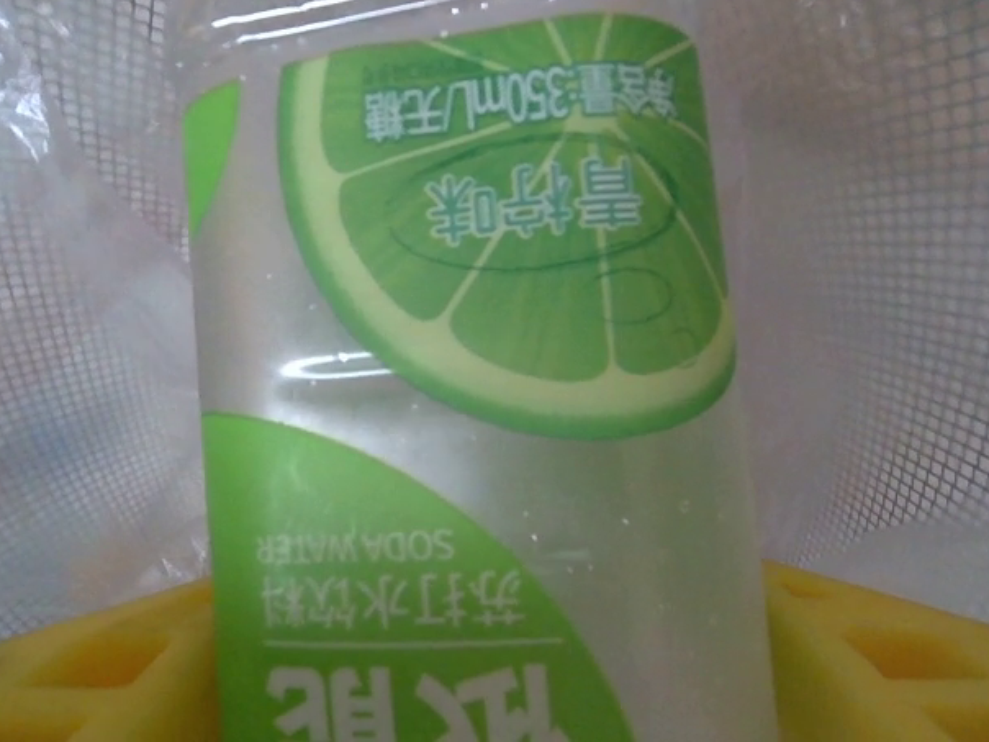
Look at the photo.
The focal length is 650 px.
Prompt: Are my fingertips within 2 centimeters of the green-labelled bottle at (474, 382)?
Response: no

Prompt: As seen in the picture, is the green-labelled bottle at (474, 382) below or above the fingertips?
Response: above

